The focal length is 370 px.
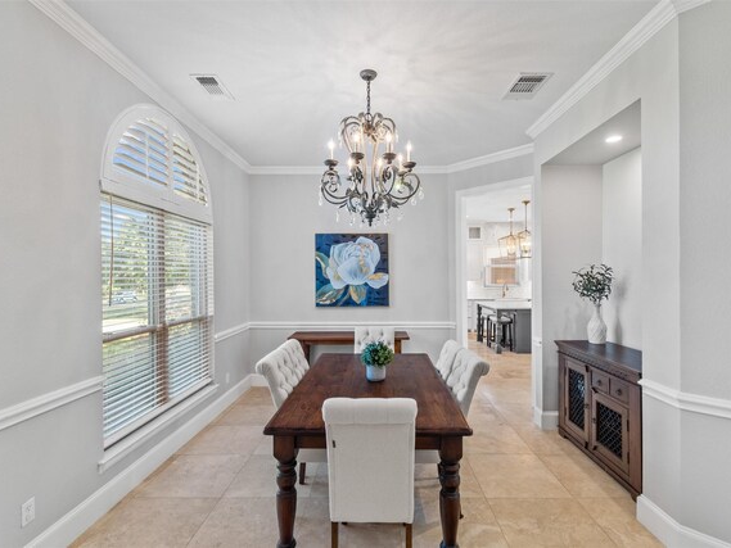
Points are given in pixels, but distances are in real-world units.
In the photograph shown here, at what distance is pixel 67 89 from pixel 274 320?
3355 mm

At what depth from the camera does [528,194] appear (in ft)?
21.7

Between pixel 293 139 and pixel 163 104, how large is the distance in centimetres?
126

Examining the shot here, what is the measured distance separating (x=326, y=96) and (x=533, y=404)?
11.7ft

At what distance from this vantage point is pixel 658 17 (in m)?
1.99

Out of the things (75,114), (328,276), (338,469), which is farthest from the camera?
(328,276)

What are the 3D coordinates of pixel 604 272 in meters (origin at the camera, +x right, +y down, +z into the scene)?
(2.18, -0.01, 3.32)

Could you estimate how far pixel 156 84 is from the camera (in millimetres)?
2841

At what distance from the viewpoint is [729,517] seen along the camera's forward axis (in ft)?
5.90

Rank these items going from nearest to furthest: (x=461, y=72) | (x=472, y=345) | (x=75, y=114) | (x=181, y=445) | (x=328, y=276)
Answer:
(x=75, y=114), (x=461, y=72), (x=181, y=445), (x=328, y=276), (x=472, y=345)

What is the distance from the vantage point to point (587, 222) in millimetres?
3492

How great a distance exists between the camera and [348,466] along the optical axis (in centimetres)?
177

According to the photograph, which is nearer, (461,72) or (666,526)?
(666,526)

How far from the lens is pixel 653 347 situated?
82.9 inches

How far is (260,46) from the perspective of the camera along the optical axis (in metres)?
2.33

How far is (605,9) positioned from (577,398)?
2818mm

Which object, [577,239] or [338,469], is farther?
[577,239]

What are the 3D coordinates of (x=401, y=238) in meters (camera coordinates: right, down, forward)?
(0.49, -0.48, 4.97)

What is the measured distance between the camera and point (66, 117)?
2.13 m

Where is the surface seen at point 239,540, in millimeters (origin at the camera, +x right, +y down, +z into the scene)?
(-706, 1503, 2103)

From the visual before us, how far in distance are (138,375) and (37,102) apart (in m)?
1.83

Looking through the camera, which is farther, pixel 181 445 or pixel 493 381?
pixel 493 381

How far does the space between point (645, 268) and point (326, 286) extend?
3.55m
